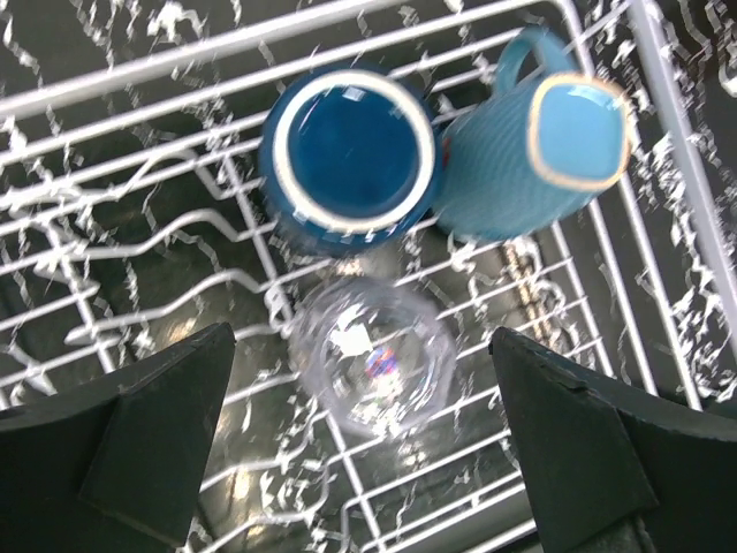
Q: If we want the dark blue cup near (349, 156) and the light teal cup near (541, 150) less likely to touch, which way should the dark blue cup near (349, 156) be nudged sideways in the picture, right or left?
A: left
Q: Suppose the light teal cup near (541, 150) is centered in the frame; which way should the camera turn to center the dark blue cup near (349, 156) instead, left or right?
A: left
